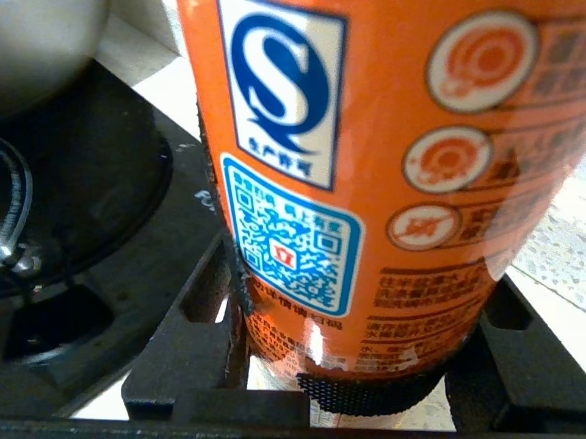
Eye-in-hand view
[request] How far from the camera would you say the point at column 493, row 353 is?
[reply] about 6.9 cm
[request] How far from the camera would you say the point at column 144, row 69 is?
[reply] about 27.9 cm
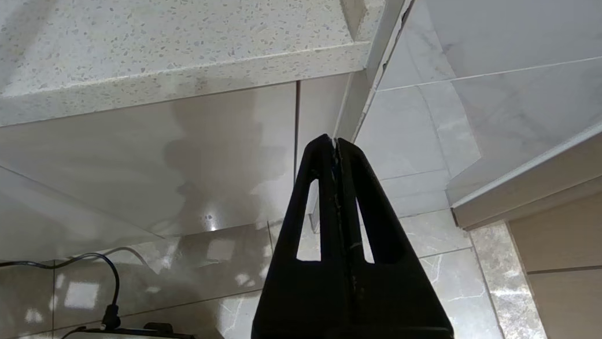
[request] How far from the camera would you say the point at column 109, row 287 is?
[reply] about 93.7 cm
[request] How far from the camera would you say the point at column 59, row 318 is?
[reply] about 91.9 cm
